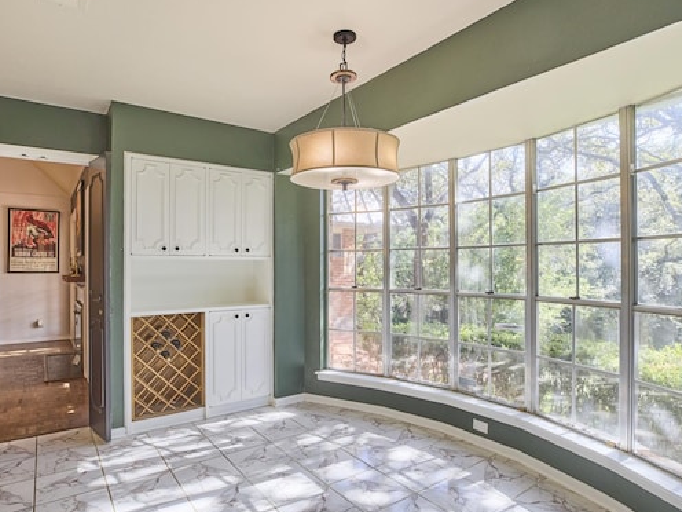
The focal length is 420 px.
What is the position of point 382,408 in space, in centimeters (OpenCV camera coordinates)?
(36, 133, 366)

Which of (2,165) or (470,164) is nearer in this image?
(470,164)

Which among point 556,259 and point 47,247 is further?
point 47,247

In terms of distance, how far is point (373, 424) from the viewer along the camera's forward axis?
3.45m

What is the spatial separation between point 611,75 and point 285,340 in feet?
10.4

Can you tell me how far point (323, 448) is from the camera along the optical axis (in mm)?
3007

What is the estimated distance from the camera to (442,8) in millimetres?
2232

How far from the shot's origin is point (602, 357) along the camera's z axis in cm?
250

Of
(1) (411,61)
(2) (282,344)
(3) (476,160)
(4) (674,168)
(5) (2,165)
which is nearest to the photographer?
(4) (674,168)

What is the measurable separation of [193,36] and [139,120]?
50.8 inches

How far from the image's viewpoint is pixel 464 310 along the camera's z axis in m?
3.31

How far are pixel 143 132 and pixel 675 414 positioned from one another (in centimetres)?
395

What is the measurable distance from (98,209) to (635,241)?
3.72 metres

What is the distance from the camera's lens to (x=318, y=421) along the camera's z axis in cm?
353

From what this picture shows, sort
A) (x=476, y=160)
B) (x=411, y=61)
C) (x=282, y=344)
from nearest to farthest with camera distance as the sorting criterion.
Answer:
(x=411, y=61)
(x=476, y=160)
(x=282, y=344)

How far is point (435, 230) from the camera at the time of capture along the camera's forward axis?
3.50 meters

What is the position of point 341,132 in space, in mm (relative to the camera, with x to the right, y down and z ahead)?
(-1, -512, 1770)

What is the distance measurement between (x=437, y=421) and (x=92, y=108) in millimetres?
3758

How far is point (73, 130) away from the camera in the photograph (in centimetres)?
335

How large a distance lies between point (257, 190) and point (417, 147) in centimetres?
157

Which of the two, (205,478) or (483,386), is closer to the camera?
(205,478)

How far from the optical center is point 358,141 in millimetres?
1776

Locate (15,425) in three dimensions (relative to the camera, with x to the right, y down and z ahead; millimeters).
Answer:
(-2722, 1421, 3342)
